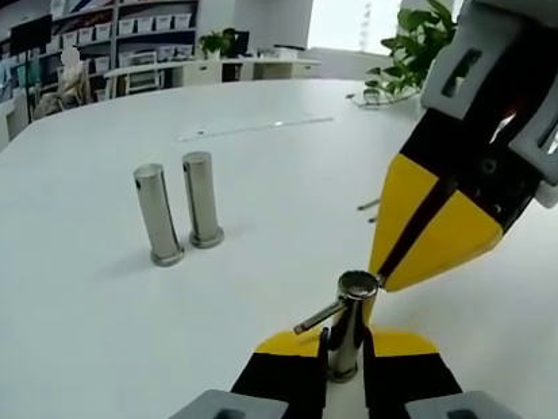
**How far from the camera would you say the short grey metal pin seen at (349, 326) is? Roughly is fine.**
10 cm

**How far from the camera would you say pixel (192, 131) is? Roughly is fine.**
43 cm

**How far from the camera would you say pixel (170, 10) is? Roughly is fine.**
377 cm

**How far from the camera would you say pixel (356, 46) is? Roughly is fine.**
308 cm

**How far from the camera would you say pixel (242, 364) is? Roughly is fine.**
13 cm

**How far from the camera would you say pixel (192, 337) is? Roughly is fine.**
14 cm

